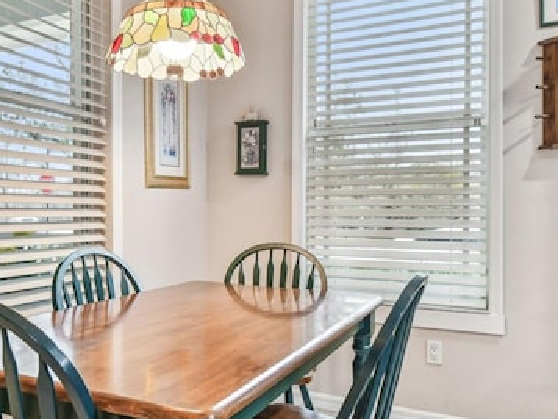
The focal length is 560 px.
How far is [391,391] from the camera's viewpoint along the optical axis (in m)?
1.46

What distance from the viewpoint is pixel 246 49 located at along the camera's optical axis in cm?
333

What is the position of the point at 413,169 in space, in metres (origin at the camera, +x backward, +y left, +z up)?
(-3.01, -0.67, 0.21)

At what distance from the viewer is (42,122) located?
2194 millimetres

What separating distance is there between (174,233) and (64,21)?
1.26 metres

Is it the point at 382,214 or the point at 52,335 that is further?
the point at 382,214

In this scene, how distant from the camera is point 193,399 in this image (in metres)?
1.03

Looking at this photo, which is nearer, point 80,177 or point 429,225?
point 80,177

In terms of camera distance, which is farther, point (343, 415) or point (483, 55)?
point (483, 55)

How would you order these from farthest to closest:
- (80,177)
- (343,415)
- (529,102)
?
(529,102)
(80,177)
(343,415)

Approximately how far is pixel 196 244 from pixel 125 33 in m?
1.86

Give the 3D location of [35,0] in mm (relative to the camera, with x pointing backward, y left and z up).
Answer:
(-2195, 1008, 865)

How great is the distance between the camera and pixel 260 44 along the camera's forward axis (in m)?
3.31

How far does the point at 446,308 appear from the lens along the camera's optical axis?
116 inches

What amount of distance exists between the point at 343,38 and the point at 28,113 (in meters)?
1.76

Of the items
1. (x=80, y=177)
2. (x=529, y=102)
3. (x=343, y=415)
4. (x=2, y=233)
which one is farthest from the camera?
(x=529, y=102)

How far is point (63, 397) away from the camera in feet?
3.43

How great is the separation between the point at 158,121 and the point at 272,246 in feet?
3.18

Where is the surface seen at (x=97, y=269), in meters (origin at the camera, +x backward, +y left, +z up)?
(-2.06, 0.69, -0.23)

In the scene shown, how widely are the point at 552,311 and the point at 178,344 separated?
6.70 ft

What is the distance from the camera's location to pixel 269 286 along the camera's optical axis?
2.47 metres

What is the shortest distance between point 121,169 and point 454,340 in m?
1.85

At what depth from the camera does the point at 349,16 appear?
313cm
